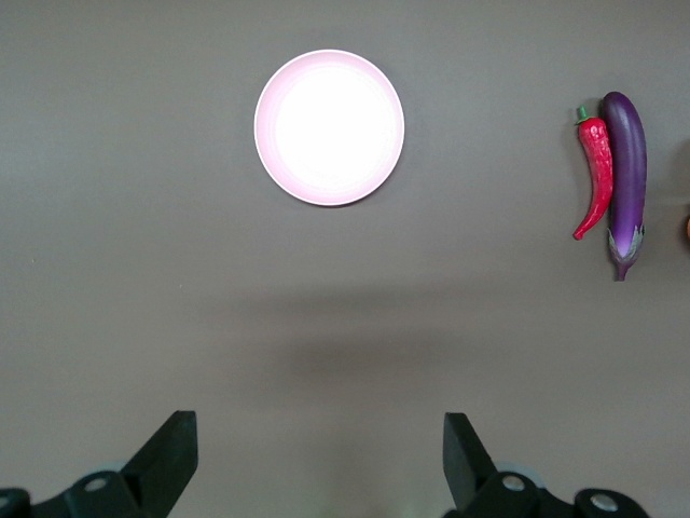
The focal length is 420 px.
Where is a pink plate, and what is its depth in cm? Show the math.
Pixel: (329, 123)
Edges: (329, 50), (329, 204)
Span in the image = 204 - 50 = 154 px
Real span ≈ 19.7 cm
Distance from the camera = focal length · real span / span in the image = 420 · 19.7 / 154 = 53.7 cm
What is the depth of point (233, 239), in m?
0.59
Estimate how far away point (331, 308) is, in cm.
60.0
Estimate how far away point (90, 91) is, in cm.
56.4
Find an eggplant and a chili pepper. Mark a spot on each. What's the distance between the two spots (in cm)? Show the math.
Eggplant: at (619, 113), depth ≈ 51.9 cm
Chili pepper: at (593, 134), depth ≈ 53.4 cm
Offset across the image ≈ 3.2 cm
Depth offset = 53.4 - 51.9 = 1.5 cm
Straight-line distance = √(offset across the image² + depth offset²) = √(3.2² + 1.5²) = 3.5 cm
